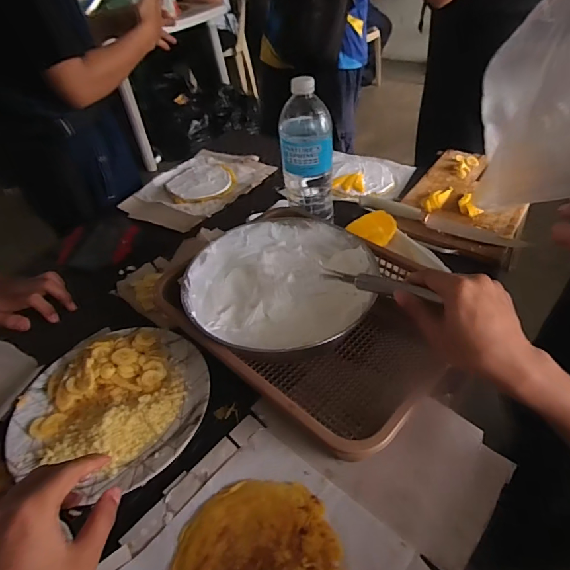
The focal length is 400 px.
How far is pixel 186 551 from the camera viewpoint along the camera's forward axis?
36.7cm

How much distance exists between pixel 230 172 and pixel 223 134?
5.436 ft

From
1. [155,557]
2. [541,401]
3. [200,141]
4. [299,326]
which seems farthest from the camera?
[200,141]

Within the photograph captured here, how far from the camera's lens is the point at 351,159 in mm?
882

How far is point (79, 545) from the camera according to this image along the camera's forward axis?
27.5 centimetres

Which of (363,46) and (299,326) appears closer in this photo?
(299,326)

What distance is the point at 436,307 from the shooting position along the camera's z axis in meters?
0.363

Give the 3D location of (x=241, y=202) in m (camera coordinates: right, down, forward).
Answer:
(-0.081, -0.160, 0.790)

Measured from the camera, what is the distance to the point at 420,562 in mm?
348

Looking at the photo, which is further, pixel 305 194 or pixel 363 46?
pixel 363 46

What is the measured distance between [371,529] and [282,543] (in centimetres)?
8.4

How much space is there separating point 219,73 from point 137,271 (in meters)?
2.035

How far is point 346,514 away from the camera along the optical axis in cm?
37.7

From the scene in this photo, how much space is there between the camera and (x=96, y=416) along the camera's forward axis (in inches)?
18.39

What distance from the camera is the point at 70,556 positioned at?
265mm

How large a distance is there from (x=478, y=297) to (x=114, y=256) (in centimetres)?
58.8

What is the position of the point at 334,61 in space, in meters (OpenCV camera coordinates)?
(0.151, -0.663, 1.198)

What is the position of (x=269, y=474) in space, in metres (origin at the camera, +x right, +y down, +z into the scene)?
(-0.015, 0.200, 0.421)

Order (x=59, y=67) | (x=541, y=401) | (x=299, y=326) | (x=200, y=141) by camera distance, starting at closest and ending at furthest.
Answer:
(x=541, y=401), (x=299, y=326), (x=59, y=67), (x=200, y=141)

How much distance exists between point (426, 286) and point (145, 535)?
354 millimetres

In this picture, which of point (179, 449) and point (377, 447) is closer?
point (377, 447)

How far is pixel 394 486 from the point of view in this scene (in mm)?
391

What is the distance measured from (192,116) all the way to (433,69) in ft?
5.084
